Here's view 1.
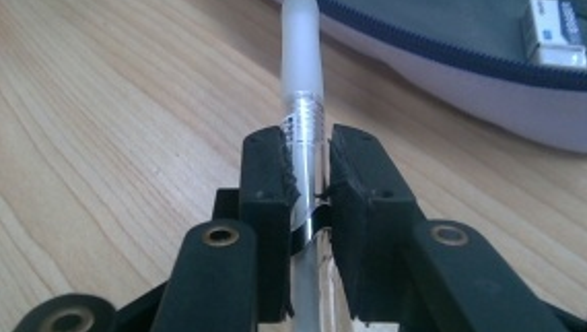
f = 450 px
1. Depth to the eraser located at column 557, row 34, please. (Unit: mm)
about 185 millimeters
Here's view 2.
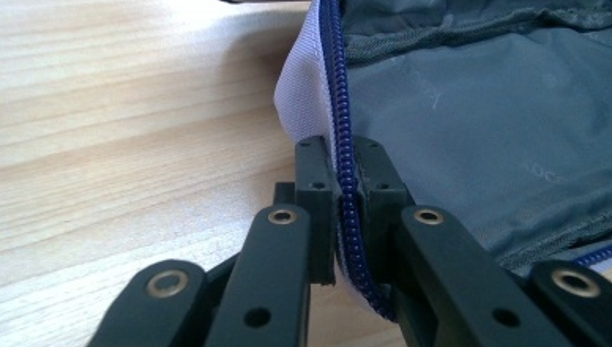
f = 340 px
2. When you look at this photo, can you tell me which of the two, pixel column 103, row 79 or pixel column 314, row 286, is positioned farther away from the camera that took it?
pixel column 103, row 79
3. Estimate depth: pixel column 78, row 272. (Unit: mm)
about 129 millimeters
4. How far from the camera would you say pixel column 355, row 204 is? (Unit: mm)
about 89 millimeters
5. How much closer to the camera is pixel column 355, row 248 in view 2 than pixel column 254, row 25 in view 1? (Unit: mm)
124 millimeters
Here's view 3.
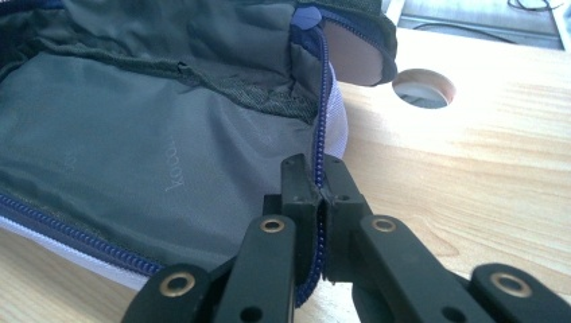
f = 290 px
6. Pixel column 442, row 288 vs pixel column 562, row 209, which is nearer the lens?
pixel column 442, row 288
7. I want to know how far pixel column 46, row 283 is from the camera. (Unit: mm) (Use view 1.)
about 137 millimeters
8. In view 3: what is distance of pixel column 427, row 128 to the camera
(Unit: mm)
about 210 millimeters
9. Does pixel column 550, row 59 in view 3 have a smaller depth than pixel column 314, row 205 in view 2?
no
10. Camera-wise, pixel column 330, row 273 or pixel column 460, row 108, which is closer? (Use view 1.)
pixel column 330, row 273
